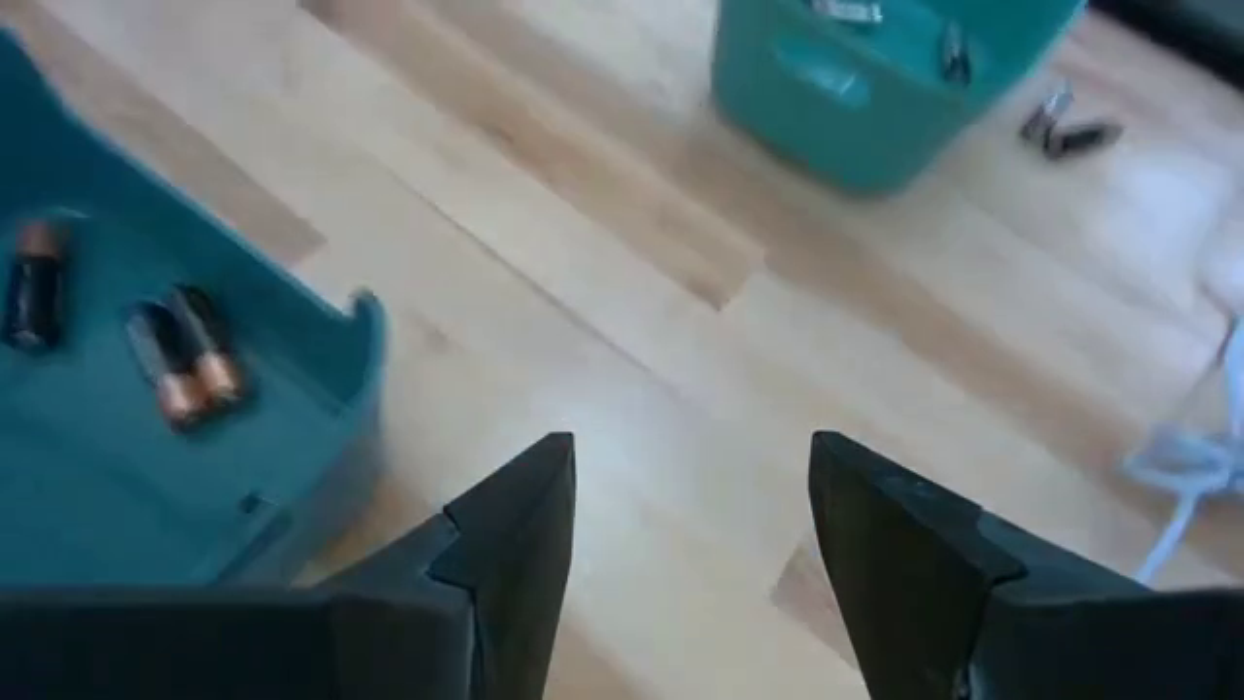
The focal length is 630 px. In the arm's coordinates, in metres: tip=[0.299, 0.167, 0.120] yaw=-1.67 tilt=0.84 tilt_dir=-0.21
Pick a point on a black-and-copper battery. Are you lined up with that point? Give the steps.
Black-and-copper battery: pixel (32, 329)
Going straight down, the gripper lands at: (616, 571)
Gap right in the picture ~ -0.215 m
Gap up in the picture ~ 0.075 m
Picture right, in the arm's axes = (cos(yaw), sin(yaw)) = (cos(-1.67), sin(-1.67)) = (-0.099, -0.995)
Picture up, in the arm's axes = (-sin(yaw), cos(yaw)) = (0.995, -0.099)
Move = gap right * picture right + gap up * picture up = -0.215 * (-0.099, -0.995) + 0.075 * (0.995, -0.099) = (0.096, 0.207) m
Goal = tip + move = (0.299, 0.167) + (0.096, 0.207) = (0.395, 0.374) m
Length of the move = sqrt(0.096**2 + 0.207**2) = 0.228 m
Lined up (within 0.02 m)? 0.228 >= 0.02, so no
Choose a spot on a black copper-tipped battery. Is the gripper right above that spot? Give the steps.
Black copper-tipped battery: pixel (152, 331)
Going straight down, the gripper lands at: (616, 571)
Gap right in the picture ~ -0.175 m
Gap up in the picture ~ 0.077 m
Picture right, in the arm's axes = (cos(yaw), sin(yaw)) = (cos(-1.67), sin(-1.67)) = (-0.099, -0.995)
Picture up, in the arm's axes = (-sin(yaw), cos(yaw)) = (0.995, -0.099)
Move = gap right * picture right + gap up * picture up = -0.175 * (-0.099, -0.995) + 0.077 * (0.995, -0.099) = (0.094, 0.167) m
Goal = tip + move = (0.299, 0.167) + (0.094, 0.167) = (0.393, 0.334) m
Length of the move = sqrt(0.094**2 + 0.167**2) = 0.192 m
Lined up (within 0.02 m)? 0.192 >= 0.02, so no
